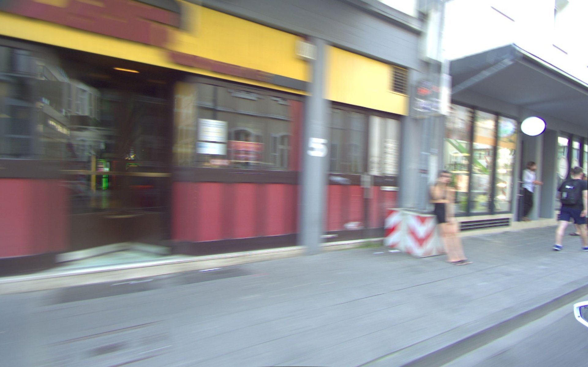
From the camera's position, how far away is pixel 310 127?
16.7ft

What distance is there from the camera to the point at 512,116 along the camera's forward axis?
8.81m

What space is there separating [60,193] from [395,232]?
17.6ft

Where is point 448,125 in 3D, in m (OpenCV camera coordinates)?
(3.63, -1.37, 7.19)

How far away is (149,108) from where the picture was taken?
17.8ft

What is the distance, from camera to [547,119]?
392 inches

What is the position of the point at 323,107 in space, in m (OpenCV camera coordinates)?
(0.47, -1.30, 5.20)

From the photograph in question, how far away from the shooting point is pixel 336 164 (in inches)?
331

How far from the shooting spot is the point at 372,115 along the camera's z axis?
240 inches

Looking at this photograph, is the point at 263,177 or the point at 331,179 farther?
the point at 331,179

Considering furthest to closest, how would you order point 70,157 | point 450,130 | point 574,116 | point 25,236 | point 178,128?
1. point 574,116
2. point 450,130
3. point 70,157
4. point 178,128
5. point 25,236

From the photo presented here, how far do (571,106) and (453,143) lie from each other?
138 inches

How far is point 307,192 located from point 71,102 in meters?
4.02

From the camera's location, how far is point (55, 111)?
358 centimetres

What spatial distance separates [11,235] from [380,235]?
5640mm

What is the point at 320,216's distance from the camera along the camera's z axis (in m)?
5.50

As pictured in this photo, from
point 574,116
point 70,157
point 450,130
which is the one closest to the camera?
point 70,157

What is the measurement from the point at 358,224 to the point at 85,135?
4.97 metres

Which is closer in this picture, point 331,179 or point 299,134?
point 299,134

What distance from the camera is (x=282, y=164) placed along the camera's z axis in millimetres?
5654

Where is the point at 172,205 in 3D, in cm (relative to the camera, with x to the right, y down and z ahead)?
(-180, 28, 440)

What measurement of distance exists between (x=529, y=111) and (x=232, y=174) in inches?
379

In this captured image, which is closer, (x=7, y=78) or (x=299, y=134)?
(x=299, y=134)
